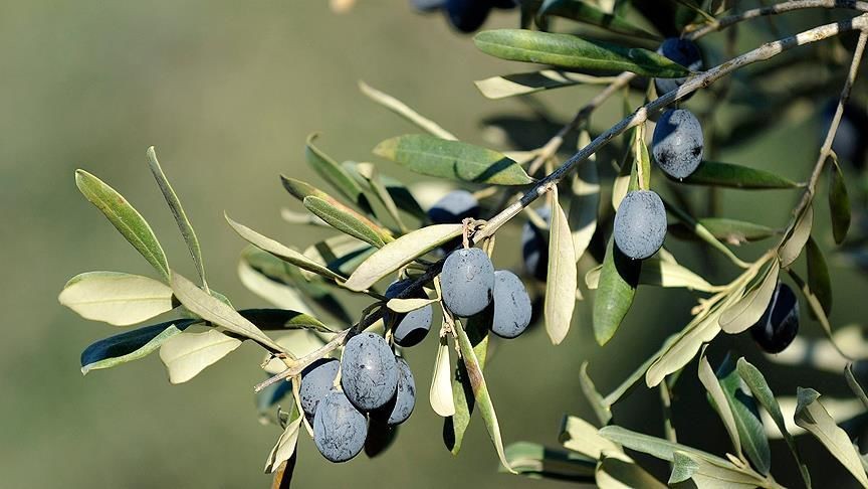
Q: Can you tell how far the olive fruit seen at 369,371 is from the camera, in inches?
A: about 13.6 in
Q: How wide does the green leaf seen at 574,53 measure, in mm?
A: about 8 mm
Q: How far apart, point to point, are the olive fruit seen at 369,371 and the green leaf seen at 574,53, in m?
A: about 0.108 m
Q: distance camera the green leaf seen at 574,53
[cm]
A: about 39.8 cm
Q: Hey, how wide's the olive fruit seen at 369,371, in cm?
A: about 1.3 cm
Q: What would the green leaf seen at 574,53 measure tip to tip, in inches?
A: about 2.2 in
